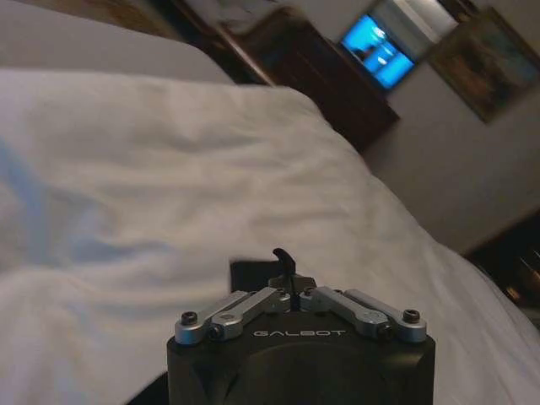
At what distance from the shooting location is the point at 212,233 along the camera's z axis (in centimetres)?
39.8

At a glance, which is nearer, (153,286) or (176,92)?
(153,286)

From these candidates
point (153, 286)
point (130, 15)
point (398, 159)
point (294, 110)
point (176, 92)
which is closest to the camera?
point (153, 286)

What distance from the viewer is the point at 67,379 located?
0.723 ft

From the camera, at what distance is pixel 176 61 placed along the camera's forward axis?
3.995 feet

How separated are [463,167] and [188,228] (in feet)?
11.157

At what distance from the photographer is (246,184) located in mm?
571

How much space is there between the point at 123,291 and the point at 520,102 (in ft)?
11.793

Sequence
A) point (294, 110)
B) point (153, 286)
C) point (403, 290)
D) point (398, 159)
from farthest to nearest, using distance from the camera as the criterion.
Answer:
point (398, 159), point (294, 110), point (403, 290), point (153, 286)

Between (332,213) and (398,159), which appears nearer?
(332,213)

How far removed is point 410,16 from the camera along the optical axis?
9.401ft

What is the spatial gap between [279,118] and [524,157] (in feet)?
9.955

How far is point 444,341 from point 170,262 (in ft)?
2.230

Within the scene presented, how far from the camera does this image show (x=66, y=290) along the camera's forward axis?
0.255 meters

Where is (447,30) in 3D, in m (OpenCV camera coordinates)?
(1.506, -1.511, 2.832)

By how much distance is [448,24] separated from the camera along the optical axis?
2.817m

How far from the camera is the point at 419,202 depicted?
336.7cm

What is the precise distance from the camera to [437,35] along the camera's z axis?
9.381 ft

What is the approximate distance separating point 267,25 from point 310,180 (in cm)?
228.4

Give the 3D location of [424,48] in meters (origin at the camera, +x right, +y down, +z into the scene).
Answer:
(1.348, -1.398, 2.917)

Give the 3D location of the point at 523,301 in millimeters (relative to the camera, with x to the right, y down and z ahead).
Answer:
(1641, 618, 2157)

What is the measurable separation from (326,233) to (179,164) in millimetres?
324
